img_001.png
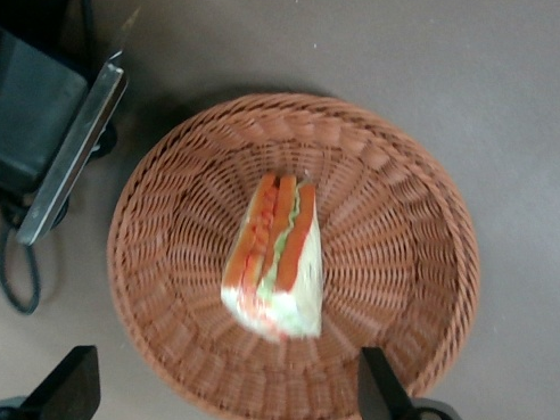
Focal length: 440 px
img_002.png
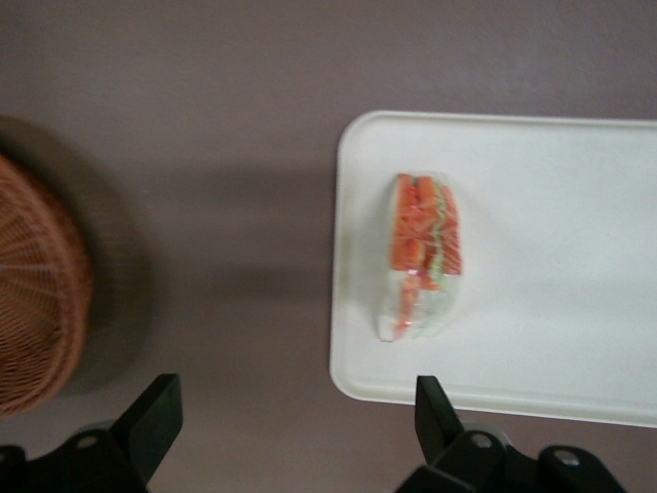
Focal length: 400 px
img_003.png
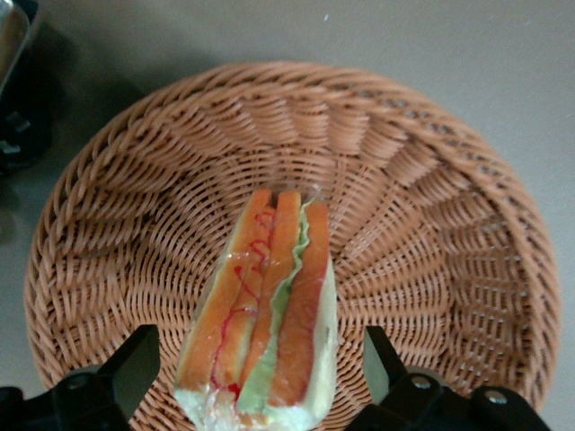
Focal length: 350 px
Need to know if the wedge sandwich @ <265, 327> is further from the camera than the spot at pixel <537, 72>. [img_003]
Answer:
no
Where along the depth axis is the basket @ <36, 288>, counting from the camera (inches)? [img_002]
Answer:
15.1 in
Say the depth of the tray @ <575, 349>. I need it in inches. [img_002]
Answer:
14.2 in
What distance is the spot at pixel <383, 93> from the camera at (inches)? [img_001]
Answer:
14.0 in
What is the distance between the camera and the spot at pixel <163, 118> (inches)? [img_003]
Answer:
6.6 in
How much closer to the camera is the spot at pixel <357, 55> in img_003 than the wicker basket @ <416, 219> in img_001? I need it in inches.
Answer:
5.9 in
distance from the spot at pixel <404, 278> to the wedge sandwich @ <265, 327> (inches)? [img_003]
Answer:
4.9 in
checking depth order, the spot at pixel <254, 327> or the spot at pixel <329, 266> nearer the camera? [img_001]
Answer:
the spot at pixel <254, 327>
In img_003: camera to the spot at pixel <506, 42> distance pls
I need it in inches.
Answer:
8.0 in
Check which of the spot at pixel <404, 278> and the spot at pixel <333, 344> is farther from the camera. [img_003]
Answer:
the spot at pixel <404, 278>
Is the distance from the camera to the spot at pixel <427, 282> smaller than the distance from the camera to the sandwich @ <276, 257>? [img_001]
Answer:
no
